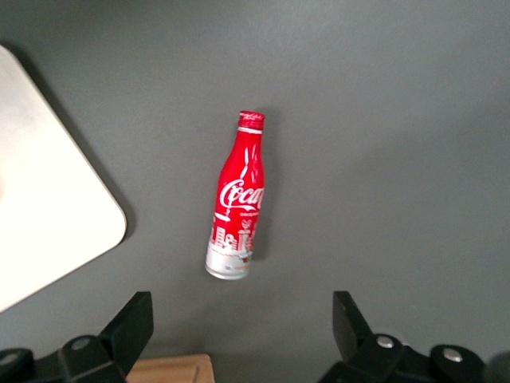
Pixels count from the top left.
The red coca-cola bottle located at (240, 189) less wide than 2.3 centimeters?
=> No
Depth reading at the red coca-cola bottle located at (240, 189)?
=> 32.1 centimeters
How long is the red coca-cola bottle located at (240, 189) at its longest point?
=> 18.4 centimeters
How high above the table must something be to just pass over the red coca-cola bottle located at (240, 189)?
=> 4.8 centimeters
